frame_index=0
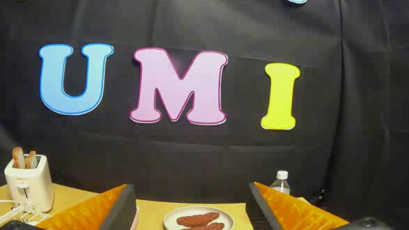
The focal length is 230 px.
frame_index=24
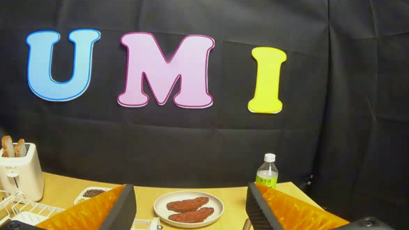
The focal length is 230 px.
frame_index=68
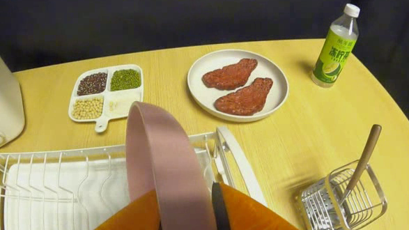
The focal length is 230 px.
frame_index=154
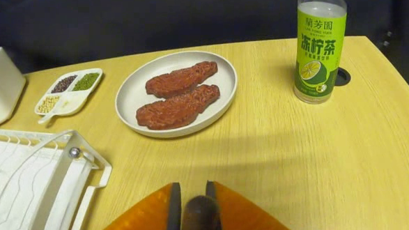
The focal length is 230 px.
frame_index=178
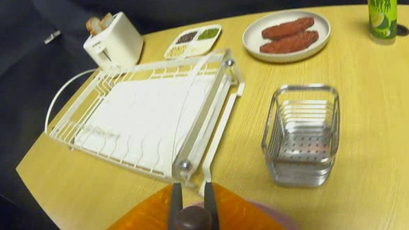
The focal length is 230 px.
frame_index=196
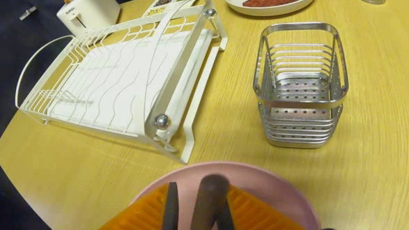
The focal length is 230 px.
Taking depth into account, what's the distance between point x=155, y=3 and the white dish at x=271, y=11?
14.6 inches
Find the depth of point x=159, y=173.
11.3 inches
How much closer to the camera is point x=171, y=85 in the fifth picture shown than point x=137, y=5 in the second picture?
7.8 inches
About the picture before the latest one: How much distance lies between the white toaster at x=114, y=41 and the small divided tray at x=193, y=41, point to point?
9.0 inches
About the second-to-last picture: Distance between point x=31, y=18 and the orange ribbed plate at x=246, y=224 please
50.1 inches
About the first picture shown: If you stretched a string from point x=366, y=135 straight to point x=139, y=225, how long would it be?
37.0 inches
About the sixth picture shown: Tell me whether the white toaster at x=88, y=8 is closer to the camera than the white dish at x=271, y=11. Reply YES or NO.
NO
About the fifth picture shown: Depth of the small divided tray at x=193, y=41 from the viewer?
23.9 inches
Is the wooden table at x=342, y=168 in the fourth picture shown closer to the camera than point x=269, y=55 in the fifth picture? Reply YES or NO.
YES
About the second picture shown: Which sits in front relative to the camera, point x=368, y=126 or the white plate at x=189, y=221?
the white plate at x=189, y=221
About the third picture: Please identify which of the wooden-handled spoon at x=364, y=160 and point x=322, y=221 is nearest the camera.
the wooden-handled spoon at x=364, y=160
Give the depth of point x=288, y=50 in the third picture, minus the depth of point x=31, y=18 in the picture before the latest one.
-10.3 inches
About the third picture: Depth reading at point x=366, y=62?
30.1 inches
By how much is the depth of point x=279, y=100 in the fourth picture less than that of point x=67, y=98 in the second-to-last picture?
27.1 inches
